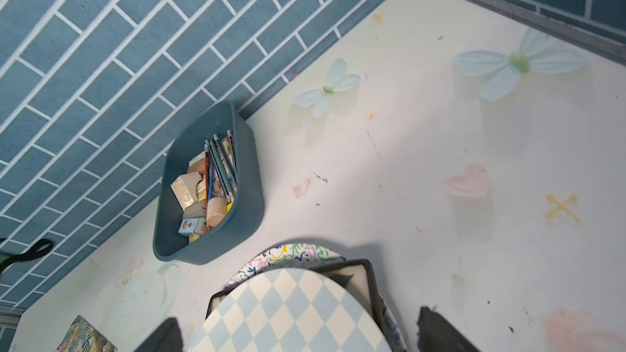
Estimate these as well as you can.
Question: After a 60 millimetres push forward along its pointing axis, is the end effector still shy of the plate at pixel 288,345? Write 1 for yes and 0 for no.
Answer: 1

